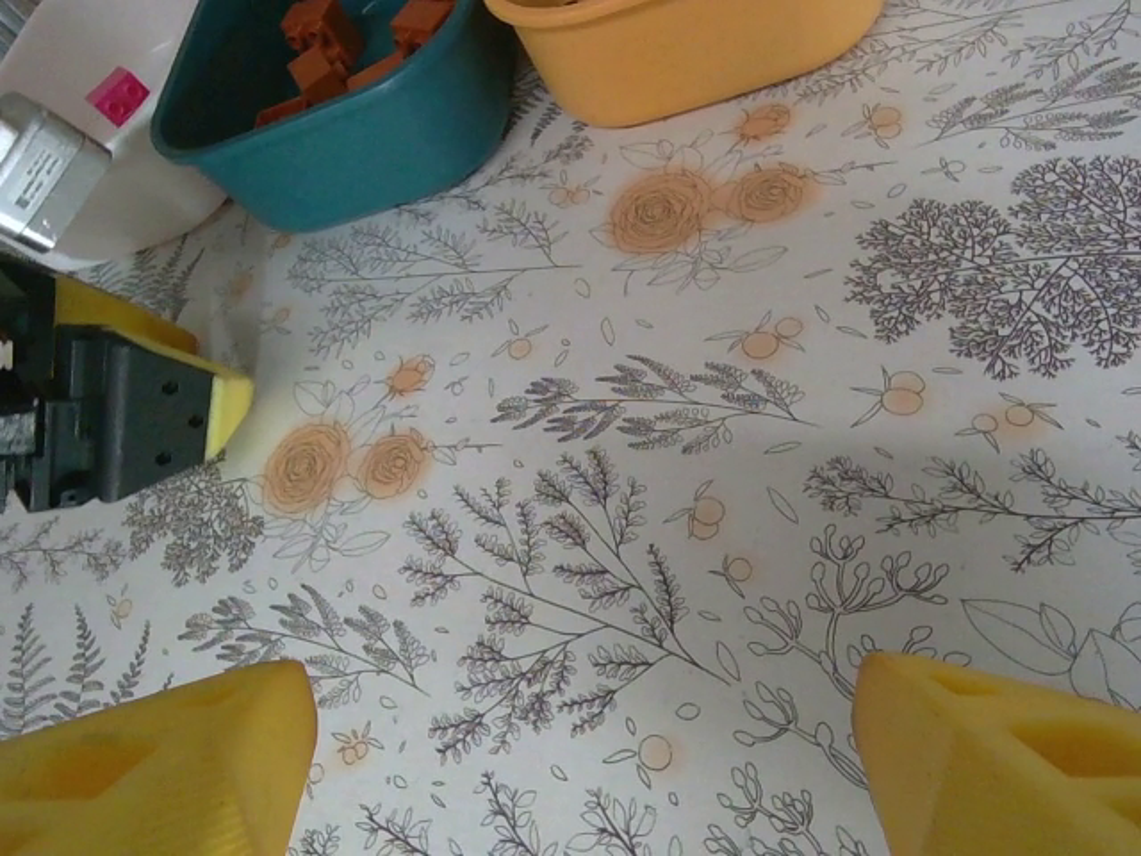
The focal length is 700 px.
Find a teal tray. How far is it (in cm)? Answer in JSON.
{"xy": [398, 141], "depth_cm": 28.9}
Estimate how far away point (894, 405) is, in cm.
20.7
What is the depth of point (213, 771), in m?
0.070
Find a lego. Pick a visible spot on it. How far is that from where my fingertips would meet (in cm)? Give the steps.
Where the fingertips would meet: at (584, 692), depth ≈ 9.3 cm
Lego: at (120, 93), depth ≈ 43.7 cm
Forward = object depth − fingertip depth = 43.7 − 9.3 = 34.4 cm
Right of the fingertips ≈ -29.1 cm
Down from the fingertips ≈ -24.8 cm
Straight-line distance = √(forward² + right² + down²) = √(34.4² + (-29.1)² + (-24.8)²) = 51.4 cm
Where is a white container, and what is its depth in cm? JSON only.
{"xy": [148, 200], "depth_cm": 35.7}
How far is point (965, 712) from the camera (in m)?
0.072
